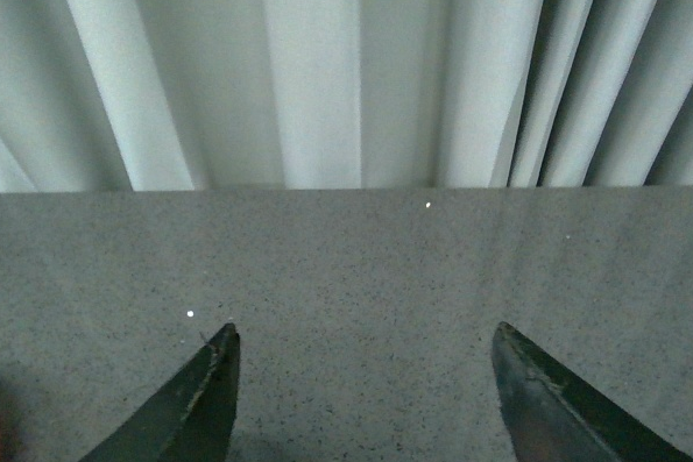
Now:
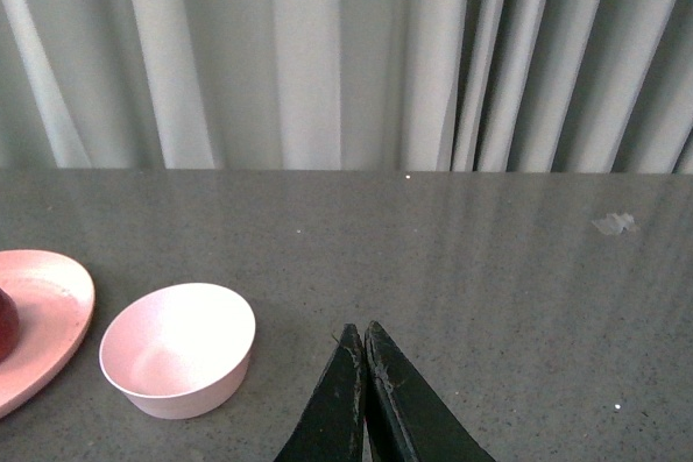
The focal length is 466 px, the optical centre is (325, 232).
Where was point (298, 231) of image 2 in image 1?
[306, 300]
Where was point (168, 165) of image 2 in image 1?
[135, 187]
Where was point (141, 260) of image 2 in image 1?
[83, 358]
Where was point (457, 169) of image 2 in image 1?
[515, 186]
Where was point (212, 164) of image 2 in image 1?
[191, 184]
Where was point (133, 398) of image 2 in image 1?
out of view
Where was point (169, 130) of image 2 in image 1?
[130, 146]
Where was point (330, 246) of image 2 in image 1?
[352, 328]
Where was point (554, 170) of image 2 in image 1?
[649, 183]
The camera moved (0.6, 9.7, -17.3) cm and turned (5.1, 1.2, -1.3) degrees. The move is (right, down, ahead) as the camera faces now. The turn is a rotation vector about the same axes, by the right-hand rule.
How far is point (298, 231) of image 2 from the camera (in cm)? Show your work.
Match in image 1: (306, 300)
Lens distortion: small
Without the rotation = (306, 300) rotated by (-5.1, -1.2, 1.3) degrees = (294, 343)
Parallax in y = 343 - 231 = 112 px
Pixels from centre = 343 - 232 = 111 px
Depth = (focal length * move down - pixels from centre * move ahead) / parallax = (466 * 9.7 - 111 * (-17.3)) / 112 = (4520.2 - (-1920.3)) / 112 = 6440.5 / 112 = 57.5 cm
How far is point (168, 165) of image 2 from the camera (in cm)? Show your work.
Match in image 1: (135, 187)
Lens distortion: small
Without the rotation = (135, 187) rotated by (-5.1, -1.2, 1.3) degrees = (125, 224)
Parallax in y = 224 - 165 = 59 px
Pixels from centre = 224 - 232 = -8 px
Depth = (focal length * move down - pixels from centre * move ahead) / parallax = (466 * 9.7 - (-8) * (-17.3)) / 59 = (4520.2 - 138.4) / 59 = 4381.8 / 59 = 74.3 cm
